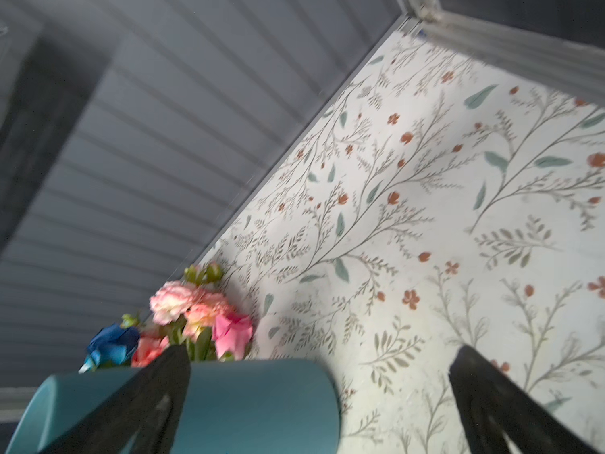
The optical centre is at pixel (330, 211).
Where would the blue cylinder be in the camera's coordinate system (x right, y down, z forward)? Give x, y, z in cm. [-4.7, 13.7, 20.0]
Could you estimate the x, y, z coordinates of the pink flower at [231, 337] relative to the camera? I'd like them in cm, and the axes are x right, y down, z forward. [-11.5, 15.2, 34.2]
